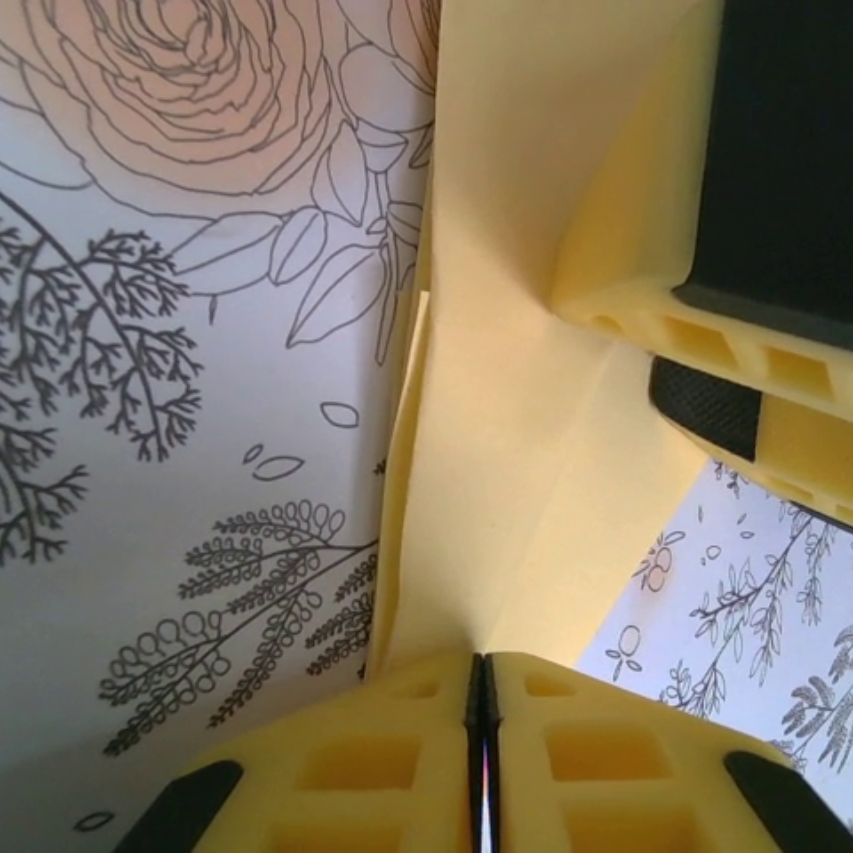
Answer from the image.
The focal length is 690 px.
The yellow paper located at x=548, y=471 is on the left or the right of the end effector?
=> Right.
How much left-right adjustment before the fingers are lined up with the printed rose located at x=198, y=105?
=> 31 mm left.
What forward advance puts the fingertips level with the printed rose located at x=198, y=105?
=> 12 mm.
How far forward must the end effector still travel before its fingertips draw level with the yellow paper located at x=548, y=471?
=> 24 mm.
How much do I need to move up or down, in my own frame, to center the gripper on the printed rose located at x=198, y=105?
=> 71 mm up.
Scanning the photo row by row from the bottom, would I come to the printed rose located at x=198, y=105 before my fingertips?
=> No.
